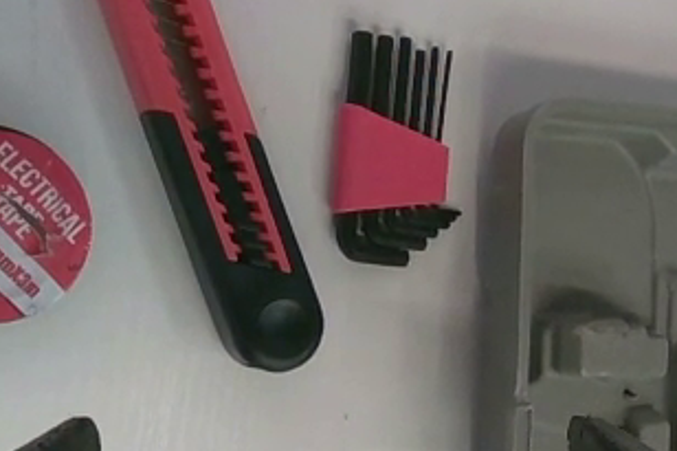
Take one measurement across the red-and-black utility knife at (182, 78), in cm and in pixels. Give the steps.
Actual span ≈ 2.4 cm
Edges: (134, 96), (230, 62)
Apparent span = √((230 − 134)² + (96 − 62)²) = 102 px
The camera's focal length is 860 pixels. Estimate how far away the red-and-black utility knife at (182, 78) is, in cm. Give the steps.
Depth = focal length × actual span / apparent span = 860 × 2.4 / 102 = 20.2 cm
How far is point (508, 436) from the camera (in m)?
0.251
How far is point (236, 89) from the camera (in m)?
0.204
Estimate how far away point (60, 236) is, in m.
0.190
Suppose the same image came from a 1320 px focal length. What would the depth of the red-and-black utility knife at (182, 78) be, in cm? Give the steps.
Depth = focal length × actual span / apparent span = 1320 × 2.4 / 102 = 31.1 cm
